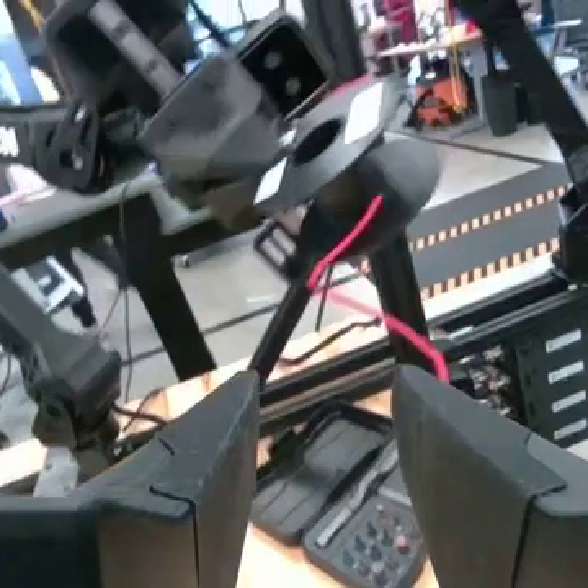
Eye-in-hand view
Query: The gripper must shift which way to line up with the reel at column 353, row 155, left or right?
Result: right
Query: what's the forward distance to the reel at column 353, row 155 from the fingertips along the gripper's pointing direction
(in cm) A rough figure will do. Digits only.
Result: 8
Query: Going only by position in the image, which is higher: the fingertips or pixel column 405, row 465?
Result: the fingertips
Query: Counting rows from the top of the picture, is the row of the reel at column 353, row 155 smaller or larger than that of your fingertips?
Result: smaller
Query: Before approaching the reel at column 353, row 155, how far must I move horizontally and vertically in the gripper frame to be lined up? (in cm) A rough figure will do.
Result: right 1 / up 4
